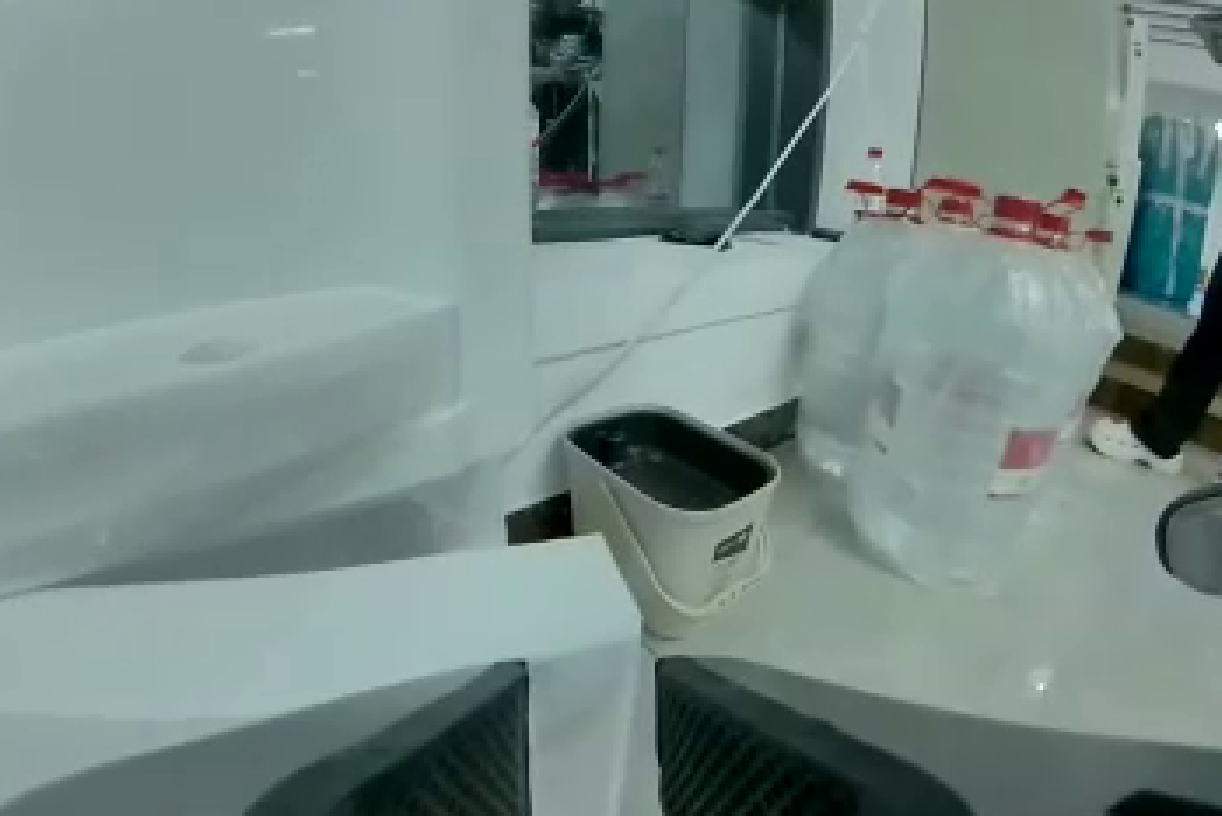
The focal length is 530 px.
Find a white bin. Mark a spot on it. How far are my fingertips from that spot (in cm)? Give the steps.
Where the fingertips would meet: at (617, 650), depth ≈ 11.0 cm
White bin: at (698, 555), depth ≈ 51.1 cm
Forward = object depth − fingertip depth = 51.1 − 11.0 = 40.1 cm
Right of the fingertips ≈ 10.9 cm
Down from the fingertips ≈ 9.4 cm
Total distance = √(forward² + right² + down²) = √(40.1² + 10.9² + 9.4²) = 42.6 cm
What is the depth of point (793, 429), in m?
0.997
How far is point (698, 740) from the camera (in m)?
0.083
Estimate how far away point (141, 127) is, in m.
0.107
